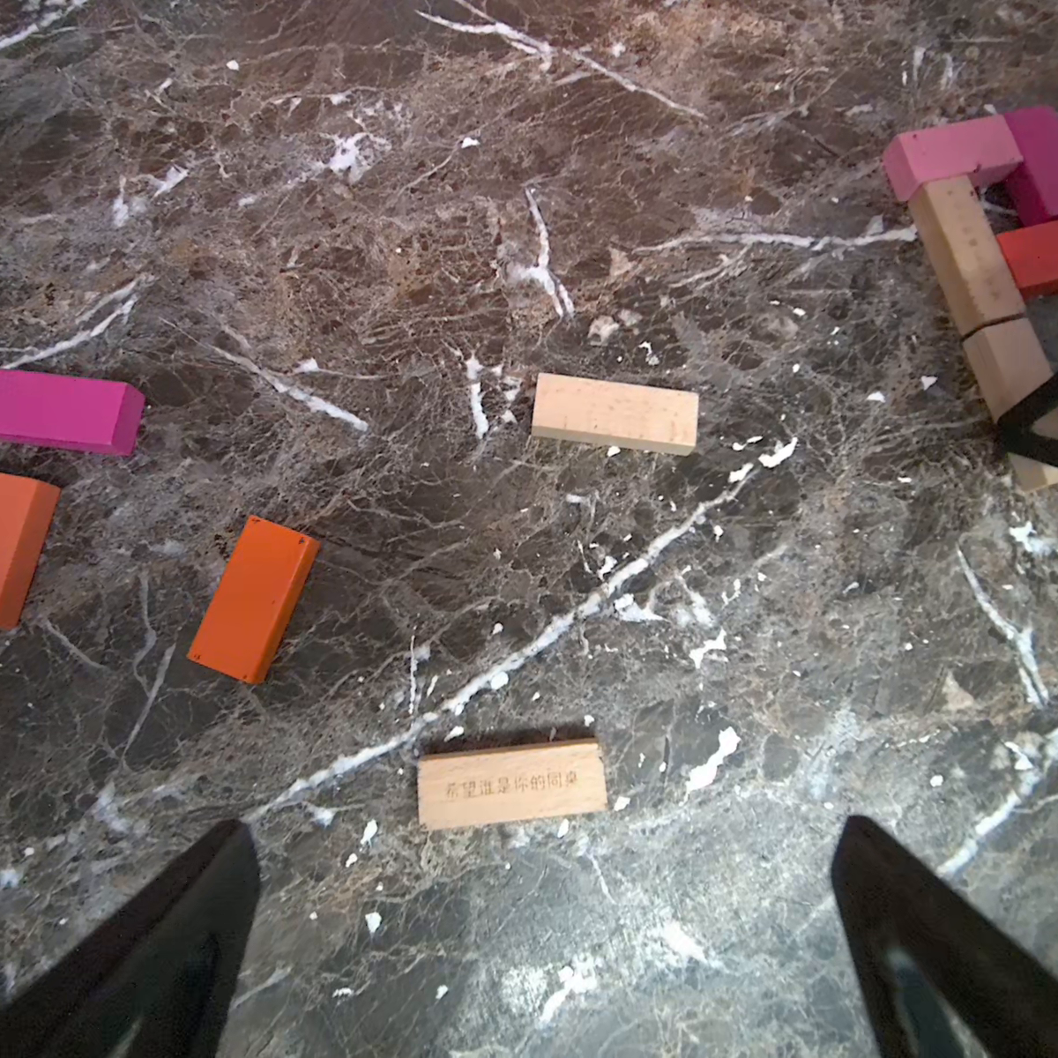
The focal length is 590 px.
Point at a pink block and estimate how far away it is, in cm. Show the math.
Location: (39, 409)
Edges: (57, 447), (66, 377)
Apparent span = √((66 − 57)² + (447 − 377)²) = 71 px
True span ≈ 3.0 cm
Distance from the camera = focal length × true span / apparent span = 590 × 3.0 / 71 = 24.9 cm
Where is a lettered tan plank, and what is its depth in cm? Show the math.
Location: (510, 784)
Edges: (418, 793), (604, 775)
Apparent span = √((604 − 418)² + (793 − 775)²) = 187 px
True span ≈ 7.4 cm
Distance from the camera = focal length × true span / apparent span = 590 × 7.4 / 187 = 23.3 cm
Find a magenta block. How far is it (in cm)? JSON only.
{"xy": [1050, 192], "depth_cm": 30.3}
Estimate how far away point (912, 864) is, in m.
0.08
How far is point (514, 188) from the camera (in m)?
0.31
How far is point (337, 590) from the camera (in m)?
0.27
